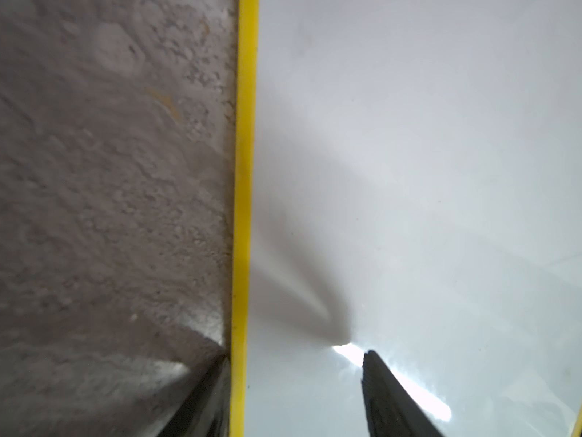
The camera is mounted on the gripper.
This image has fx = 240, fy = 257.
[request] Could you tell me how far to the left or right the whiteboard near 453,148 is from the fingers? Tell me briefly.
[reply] Best guess: 2.5in right.
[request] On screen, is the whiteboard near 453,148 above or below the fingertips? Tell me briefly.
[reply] The whiteboard near 453,148 appears above the fingertips in the 2D image.
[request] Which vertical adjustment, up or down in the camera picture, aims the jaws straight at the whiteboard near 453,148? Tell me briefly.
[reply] Direction: up.
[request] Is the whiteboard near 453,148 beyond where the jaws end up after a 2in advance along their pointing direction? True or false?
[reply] false
